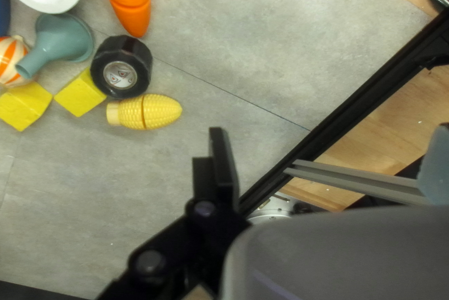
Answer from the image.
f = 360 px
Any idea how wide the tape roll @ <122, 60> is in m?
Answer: About 0.054 meters
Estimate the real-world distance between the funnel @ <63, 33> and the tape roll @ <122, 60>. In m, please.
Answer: About 0.059 meters
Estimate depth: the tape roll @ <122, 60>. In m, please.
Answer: About 0.324 meters
